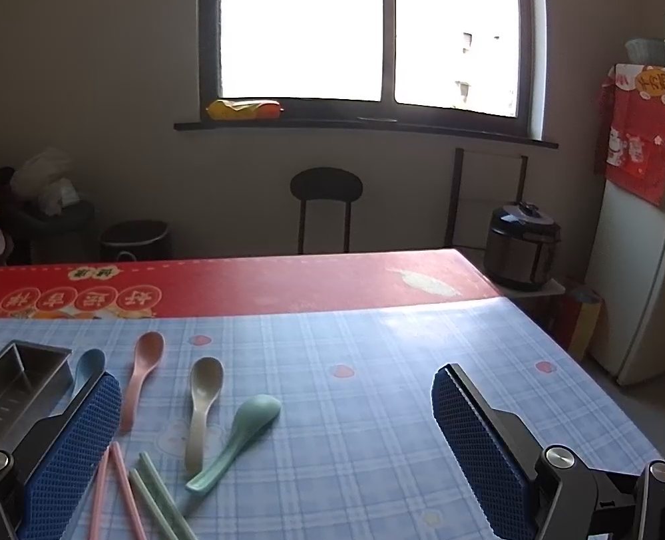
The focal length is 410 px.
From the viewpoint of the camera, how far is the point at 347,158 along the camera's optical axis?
1.440m

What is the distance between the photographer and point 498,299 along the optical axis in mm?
645

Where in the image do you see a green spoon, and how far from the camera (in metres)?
(237, 440), 0.343 metres

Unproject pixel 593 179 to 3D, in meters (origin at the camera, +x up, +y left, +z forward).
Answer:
(0.425, -1.296, 1.688)

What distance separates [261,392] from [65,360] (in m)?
0.219

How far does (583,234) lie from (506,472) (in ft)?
6.995

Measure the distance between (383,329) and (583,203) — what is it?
1710 mm

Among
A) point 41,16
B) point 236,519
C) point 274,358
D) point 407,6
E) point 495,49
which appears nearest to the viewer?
point 236,519

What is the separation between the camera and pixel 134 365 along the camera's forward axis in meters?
0.434

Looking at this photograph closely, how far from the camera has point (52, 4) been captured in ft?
3.155

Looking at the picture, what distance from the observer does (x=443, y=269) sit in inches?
29.17

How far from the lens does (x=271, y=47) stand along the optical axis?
1.352 m

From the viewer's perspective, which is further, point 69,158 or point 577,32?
point 577,32

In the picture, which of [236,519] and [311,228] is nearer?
[236,519]

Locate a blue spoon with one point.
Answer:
[88,364]

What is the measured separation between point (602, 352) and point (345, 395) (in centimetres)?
173.8

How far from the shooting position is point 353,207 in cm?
151.4

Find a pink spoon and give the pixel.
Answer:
(142, 370)

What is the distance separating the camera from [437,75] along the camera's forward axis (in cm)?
153.9

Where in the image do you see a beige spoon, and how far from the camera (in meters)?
[202,404], 0.376 meters

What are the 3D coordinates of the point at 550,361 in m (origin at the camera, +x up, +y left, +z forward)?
(-0.120, -0.296, 0.488)
